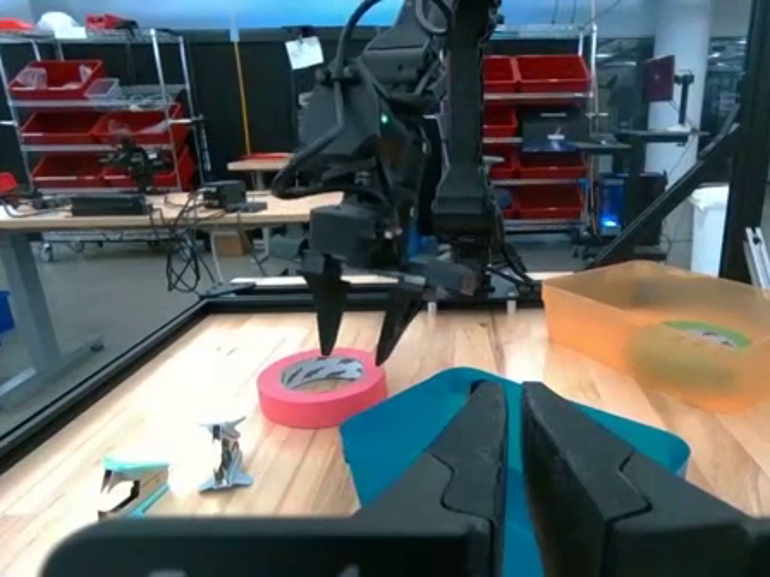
### If you push the stapler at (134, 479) sideways from its right side, as seen from the camera, does it move toward the gripper or away from the gripper?
away from the gripper

### After rotating the photo 90 degrees counterclockwise, is the pink tape lower or higher than the stapler?
higher

